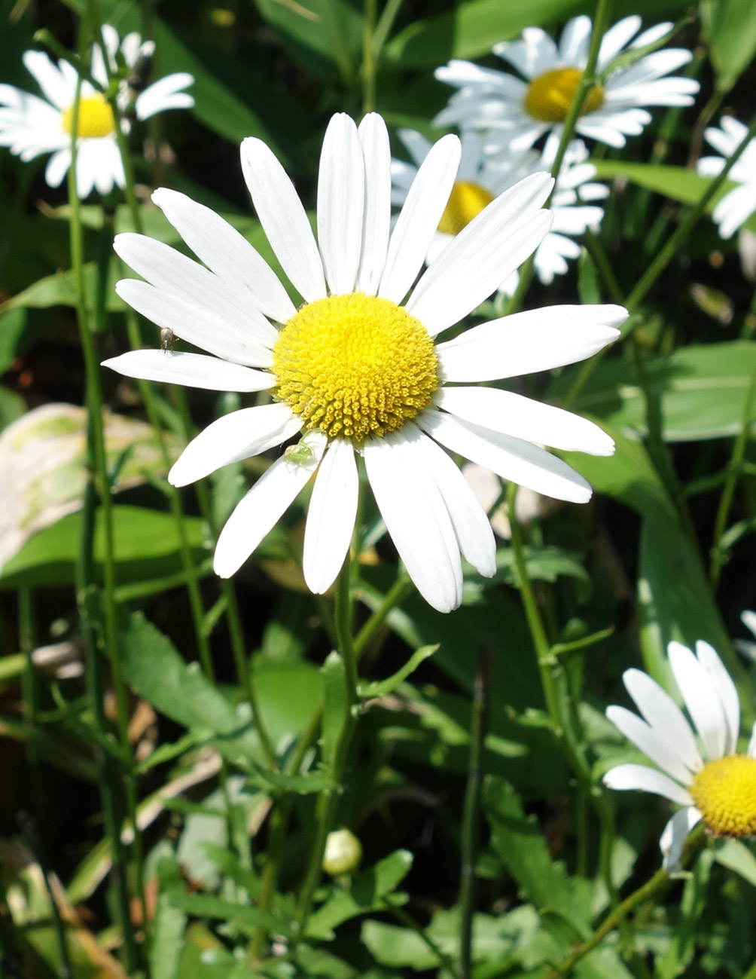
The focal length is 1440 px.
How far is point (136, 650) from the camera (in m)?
0.186
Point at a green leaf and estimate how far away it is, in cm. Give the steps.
Location: (361, 894)
Edges: (306, 935), (411, 857)
Size in pixels = √((411 - 306)² + (935 - 857)²) = 131 px
Actual size ≈ 1.6 cm
Depth = focal length · actual size / size in pixels = 1440 · 1.6 / 131 = 17.6 cm
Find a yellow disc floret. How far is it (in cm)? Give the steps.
Location: (355, 365)
Edges: (273, 359), (437, 375)
Size in pixels = √((437 - 273)² + (375 - 359)²) = 165 px
Actual size ≈ 1.7 cm
Depth = focal length · actual size / size in pixels = 1440 · 1.7 / 165 = 14.8 cm
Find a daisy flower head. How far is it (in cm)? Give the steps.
Location: (364, 353)
Edges: (164, 189), (586, 498)
Size in pixels = √((586 - 164)² + (498 - 189)²) = 523 px
Actual size ≈ 5.4 cm
Depth = focal length · actual size / size in pixels = 1440 · 5.4 / 523 = 14.9 cm
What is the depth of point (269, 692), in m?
0.216
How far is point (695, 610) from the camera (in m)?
0.212
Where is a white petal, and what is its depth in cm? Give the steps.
Location: (528, 343)
Edges: (440, 364), (626, 317)
Size in pixels = √((626 - 440)² + (364 - 317)²) = 192 px
Actual size ≈ 1.9 cm
Depth = focal length · actual size / size in pixels = 1440 · 1.9 / 192 = 14.2 cm
